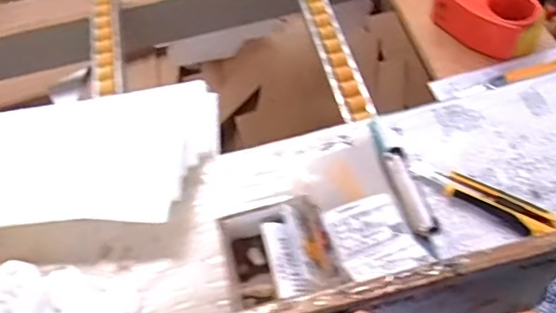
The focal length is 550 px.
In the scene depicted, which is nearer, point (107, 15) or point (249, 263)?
point (249, 263)

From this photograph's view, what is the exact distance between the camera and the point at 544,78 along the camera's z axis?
2.304 ft

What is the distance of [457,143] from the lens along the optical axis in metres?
0.659

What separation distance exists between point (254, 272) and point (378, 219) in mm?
152

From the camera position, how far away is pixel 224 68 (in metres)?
1.581

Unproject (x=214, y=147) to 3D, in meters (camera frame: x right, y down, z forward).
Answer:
(-0.081, -0.011, 0.705)

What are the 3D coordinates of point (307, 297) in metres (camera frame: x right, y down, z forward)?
(0.028, 0.132, 0.512)

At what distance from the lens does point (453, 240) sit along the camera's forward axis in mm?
587

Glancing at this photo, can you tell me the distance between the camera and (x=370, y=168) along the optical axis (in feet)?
2.088

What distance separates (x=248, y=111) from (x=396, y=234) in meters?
0.920

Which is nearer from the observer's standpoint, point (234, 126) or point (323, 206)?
point (323, 206)

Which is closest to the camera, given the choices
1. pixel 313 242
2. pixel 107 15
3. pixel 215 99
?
pixel 313 242

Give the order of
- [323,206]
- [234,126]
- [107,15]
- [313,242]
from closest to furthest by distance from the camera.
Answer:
1. [313,242]
2. [323,206]
3. [107,15]
4. [234,126]

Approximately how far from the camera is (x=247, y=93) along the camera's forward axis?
162.0 centimetres

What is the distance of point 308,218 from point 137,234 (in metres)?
0.202

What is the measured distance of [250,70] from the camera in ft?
5.224

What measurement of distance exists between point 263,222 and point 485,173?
0.875 ft

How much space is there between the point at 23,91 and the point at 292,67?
0.792m

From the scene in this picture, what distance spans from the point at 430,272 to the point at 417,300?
0.043m

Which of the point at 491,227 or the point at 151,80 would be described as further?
the point at 151,80

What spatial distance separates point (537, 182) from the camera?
61.9cm

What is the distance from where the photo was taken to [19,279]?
1.924 feet

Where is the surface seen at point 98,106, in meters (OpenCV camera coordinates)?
(-0.251, -0.070, 0.768)
